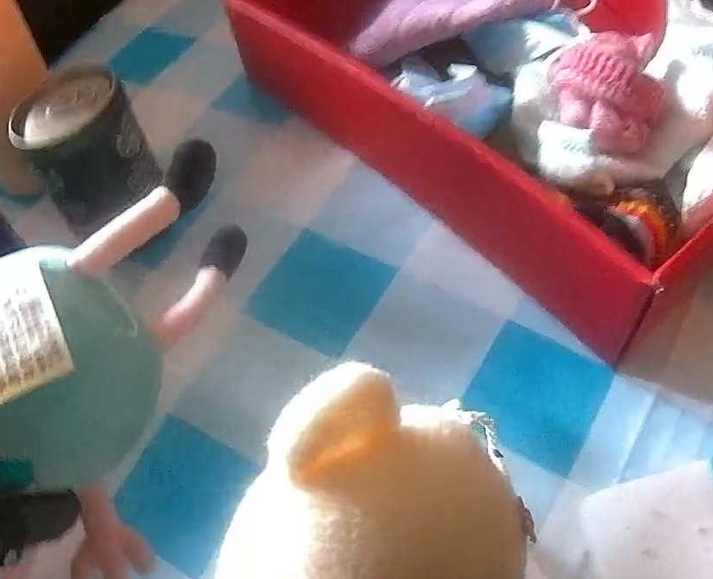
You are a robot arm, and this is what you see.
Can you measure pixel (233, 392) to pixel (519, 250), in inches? 5.4in
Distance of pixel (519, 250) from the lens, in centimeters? 27.0cm
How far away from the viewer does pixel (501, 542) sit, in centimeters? 9.2cm
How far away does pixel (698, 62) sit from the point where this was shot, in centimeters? 29.7cm
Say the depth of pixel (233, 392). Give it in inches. 11.1in
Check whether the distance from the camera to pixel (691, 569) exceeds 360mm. Nope
